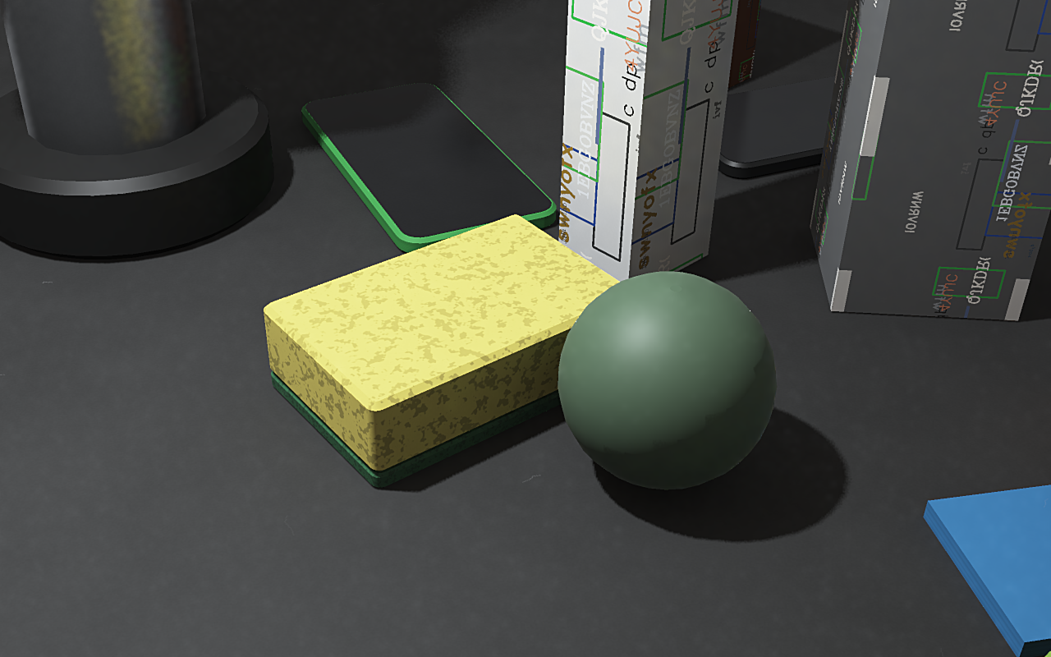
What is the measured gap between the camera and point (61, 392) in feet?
1.406

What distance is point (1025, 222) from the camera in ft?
1.484

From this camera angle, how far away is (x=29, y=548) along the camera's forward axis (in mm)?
367

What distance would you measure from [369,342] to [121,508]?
0.297 ft

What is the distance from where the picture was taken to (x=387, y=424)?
37.9 centimetres

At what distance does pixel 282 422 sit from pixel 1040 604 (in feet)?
0.784

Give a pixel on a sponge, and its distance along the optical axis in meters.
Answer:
[432, 346], 0.398 meters

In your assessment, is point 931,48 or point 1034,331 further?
point 1034,331

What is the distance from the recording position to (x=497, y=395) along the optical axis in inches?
15.92

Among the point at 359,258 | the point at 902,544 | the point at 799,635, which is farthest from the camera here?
the point at 359,258

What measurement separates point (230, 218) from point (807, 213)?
24.6cm

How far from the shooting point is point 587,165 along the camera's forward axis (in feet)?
1.542

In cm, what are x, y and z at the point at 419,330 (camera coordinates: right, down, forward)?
(-3.4, 0.1, 40.5)

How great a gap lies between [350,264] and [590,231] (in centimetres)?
9.8

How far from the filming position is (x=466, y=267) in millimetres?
438

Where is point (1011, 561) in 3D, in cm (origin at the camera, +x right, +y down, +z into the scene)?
(14.0, 6.7, 36.2)

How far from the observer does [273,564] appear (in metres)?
0.364

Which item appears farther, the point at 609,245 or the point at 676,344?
the point at 609,245
